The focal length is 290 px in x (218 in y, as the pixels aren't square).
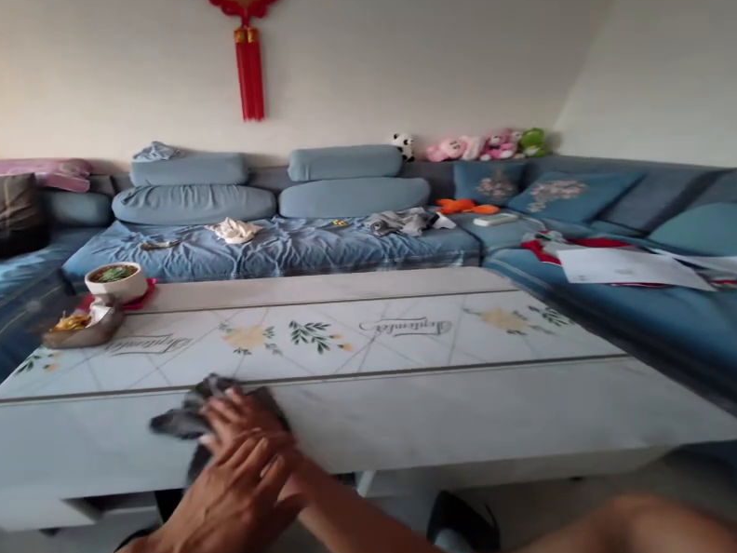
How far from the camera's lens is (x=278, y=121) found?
1440 millimetres

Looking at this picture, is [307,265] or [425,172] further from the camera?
[425,172]

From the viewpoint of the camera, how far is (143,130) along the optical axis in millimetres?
1199

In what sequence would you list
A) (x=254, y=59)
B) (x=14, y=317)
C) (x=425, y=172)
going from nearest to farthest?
(x=14, y=317)
(x=254, y=59)
(x=425, y=172)

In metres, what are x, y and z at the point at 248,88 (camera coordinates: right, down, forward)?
(-0.584, -1.274, 1.254)

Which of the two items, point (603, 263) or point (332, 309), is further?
point (603, 263)

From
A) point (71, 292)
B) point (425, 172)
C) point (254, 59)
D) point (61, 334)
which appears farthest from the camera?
point (425, 172)

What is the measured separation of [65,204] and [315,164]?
1.39 m

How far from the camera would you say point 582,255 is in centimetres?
131.1

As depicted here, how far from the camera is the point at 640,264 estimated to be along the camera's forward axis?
4.032 ft

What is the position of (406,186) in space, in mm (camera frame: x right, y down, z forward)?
(203, -686, 1737)

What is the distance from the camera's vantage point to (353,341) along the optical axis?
26.59 inches

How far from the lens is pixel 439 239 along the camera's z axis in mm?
1456

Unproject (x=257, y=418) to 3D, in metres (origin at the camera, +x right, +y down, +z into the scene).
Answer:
(-0.170, 0.287, 0.445)

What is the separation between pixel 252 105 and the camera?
4.275ft

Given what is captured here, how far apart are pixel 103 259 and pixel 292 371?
102.4 cm

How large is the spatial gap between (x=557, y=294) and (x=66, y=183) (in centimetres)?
229.4

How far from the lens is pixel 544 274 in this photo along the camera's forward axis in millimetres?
1327

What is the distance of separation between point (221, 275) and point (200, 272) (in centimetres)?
8.8

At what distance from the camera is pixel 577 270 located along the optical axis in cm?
128.5

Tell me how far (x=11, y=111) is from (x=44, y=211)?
2.419 feet

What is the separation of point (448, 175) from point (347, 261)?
1173 mm

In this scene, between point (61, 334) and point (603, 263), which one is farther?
point (603, 263)
